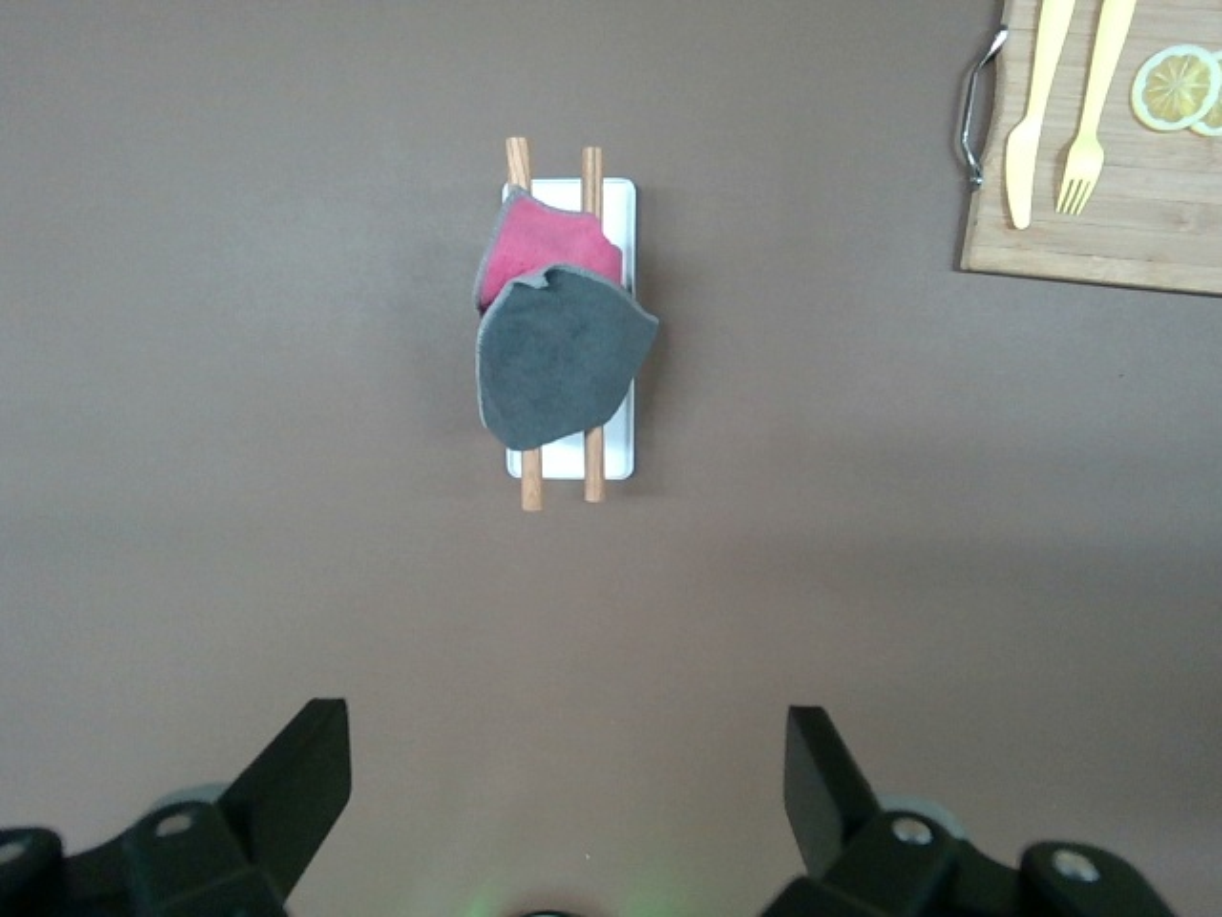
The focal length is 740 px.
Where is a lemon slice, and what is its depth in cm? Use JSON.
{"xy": [1177, 85], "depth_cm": 54.6}
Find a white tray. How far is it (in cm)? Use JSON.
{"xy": [621, 205], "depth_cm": 58.1}
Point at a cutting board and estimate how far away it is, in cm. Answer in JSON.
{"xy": [1148, 230], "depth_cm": 56.4}
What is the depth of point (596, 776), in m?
0.67
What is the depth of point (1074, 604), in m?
0.63
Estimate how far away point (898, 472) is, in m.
0.62
